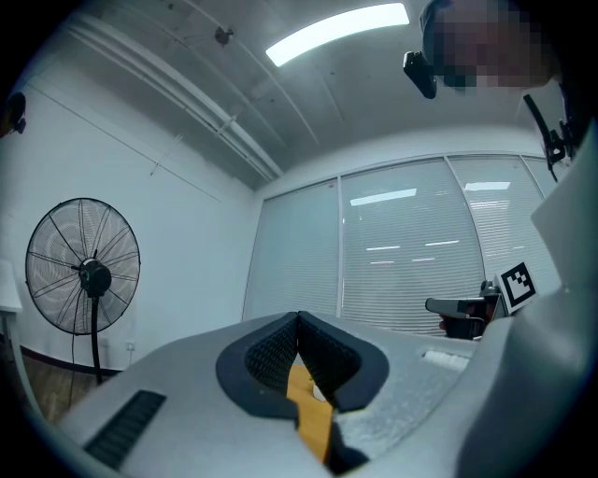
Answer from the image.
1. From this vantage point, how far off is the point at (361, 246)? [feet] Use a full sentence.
The camera is separated from the point at (361, 246) by 3.7 feet.
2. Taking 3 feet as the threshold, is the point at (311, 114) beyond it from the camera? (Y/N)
Y
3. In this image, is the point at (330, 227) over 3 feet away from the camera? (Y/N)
Y
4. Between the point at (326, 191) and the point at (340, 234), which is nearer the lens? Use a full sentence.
Measured from the camera, the closer of the point at (340, 234) and the point at (326, 191) is the point at (340, 234).
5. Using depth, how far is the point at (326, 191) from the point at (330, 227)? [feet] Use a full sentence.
The point at (330, 227) lies at a distance from the point at (326, 191) of about 1.5 feet.
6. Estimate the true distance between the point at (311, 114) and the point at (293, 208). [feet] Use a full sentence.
The point at (311, 114) and the point at (293, 208) sit about 5.5 feet from each other.
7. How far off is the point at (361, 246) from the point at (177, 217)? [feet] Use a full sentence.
The 3D distance between the point at (177, 217) and the point at (361, 246) comes to 6.1 feet.
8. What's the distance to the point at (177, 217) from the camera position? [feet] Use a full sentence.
The z-distance from the camera to the point at (177, 217) is 4.1 feet.
